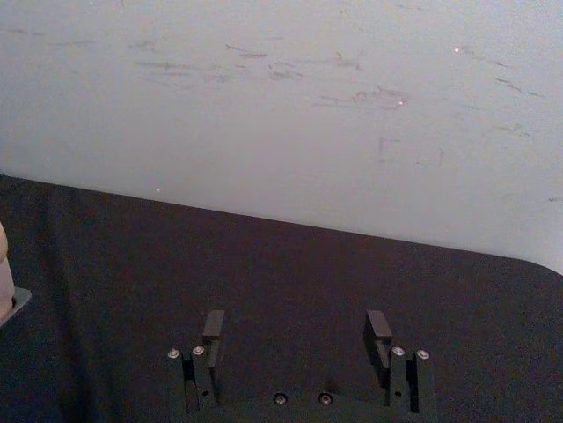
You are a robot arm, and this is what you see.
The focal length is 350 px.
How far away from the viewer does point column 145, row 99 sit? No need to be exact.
around 371 mm
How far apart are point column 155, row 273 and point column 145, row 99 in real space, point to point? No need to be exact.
around 188 mm
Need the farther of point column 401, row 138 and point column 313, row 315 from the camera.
point column 401, row 138
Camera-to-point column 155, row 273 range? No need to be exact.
around 317 mm
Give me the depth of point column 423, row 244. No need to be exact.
around 397 mm
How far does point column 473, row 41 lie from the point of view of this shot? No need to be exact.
around 300 mm
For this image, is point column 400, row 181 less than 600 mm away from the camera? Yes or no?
yes
